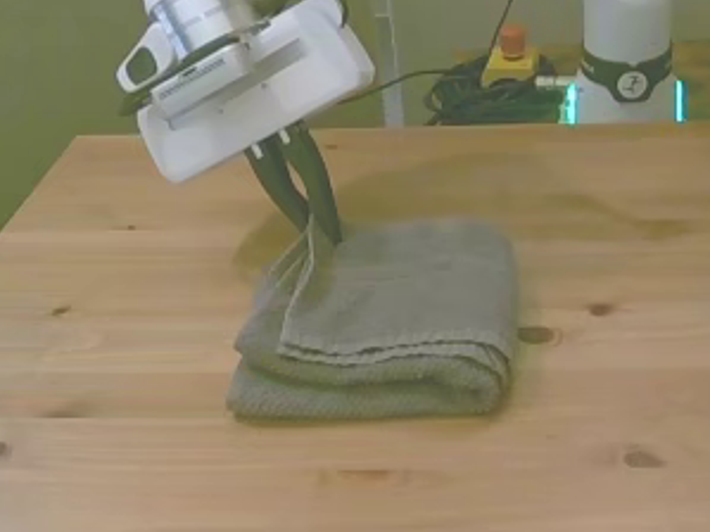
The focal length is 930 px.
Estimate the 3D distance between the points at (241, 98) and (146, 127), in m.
0.09
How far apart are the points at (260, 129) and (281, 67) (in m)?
0.05
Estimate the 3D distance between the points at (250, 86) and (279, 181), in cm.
7.9
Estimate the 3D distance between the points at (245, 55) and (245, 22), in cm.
2.6
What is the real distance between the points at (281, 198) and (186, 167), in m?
0.08
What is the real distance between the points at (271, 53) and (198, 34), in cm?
5.6
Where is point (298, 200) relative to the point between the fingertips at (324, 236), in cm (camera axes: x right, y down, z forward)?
-2.0, -2.9, -0.9
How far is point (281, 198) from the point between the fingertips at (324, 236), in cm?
4.6
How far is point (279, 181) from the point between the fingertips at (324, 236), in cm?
5.8
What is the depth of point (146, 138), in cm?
75.8
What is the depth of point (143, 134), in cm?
75.7
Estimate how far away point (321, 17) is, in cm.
70.5
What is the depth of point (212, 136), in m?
0.75
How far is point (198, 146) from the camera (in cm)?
75.3
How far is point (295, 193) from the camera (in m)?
0.76
